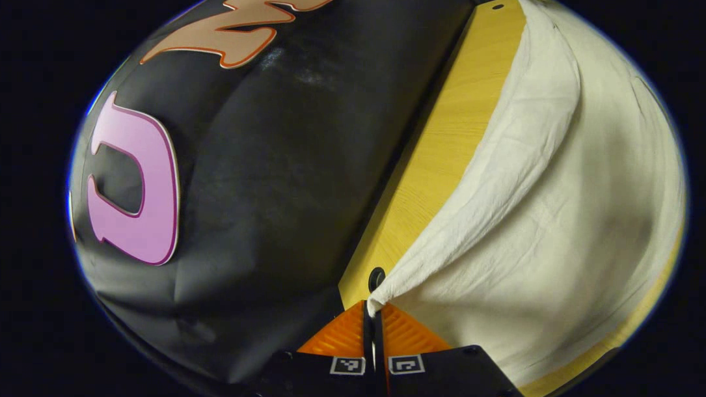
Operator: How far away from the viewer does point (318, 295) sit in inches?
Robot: 17.4
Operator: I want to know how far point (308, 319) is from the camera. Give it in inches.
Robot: 16.5
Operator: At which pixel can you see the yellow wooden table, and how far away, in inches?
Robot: (442, 144), 12.0in
